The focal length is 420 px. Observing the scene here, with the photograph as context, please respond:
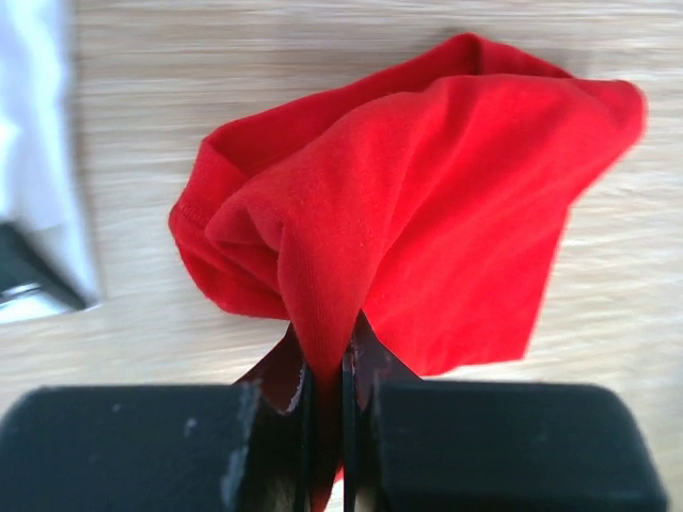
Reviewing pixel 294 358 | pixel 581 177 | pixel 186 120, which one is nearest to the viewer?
pixel 294 358

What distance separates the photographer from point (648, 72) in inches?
9.69

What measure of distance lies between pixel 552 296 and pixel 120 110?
0.30 meters

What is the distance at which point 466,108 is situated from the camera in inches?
6.85

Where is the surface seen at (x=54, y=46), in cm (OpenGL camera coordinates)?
(-12.3, 9.1, -17.7)

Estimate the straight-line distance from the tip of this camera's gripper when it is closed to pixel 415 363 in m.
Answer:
0.12

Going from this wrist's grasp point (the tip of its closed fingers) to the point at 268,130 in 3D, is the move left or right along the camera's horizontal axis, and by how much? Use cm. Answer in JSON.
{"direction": "left", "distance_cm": 3.1}

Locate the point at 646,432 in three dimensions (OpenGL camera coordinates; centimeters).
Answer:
(31.6, -18.1, -43.1)

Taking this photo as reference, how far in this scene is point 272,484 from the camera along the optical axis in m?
0.04

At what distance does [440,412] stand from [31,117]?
0.708 ft

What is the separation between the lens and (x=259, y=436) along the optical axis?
33 mm

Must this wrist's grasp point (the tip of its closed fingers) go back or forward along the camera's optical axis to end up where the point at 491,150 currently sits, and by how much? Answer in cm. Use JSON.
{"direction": "forward", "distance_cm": 4.1}

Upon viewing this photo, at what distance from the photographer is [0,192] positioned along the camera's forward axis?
16.9cm

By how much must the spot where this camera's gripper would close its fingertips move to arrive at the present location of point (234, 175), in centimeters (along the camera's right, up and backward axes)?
(-4.2, 5.3, -2.7)

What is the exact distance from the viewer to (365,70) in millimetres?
214

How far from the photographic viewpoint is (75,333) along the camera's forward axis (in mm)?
246

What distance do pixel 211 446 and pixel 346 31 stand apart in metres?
0.21

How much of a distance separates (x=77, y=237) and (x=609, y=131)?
0.902ft

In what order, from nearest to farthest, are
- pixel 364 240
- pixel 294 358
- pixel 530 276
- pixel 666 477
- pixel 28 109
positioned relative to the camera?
pixel 294 358
pixel 364 240
pixel 28 109
pixel 530 276
pixel 666 477

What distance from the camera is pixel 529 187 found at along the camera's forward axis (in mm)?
211

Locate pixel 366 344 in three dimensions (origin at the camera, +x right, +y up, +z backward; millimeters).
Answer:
(6, -21, -103)

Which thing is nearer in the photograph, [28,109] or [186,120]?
[28,109]

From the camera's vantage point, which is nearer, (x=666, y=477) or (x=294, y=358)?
(x=294, y=358)

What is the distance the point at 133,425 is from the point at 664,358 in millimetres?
473

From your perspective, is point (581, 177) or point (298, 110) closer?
point (298, 110)

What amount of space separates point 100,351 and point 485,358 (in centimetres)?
24.6

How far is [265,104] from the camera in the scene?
0.21 metres
